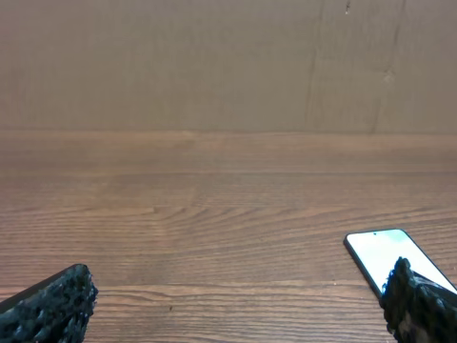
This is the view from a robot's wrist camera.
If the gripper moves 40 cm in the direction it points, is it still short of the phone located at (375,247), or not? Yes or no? no
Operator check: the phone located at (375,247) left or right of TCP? right
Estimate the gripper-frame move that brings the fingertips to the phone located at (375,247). right: 14.5 cm, down: 15.1 cm and forward: 19.8 cm
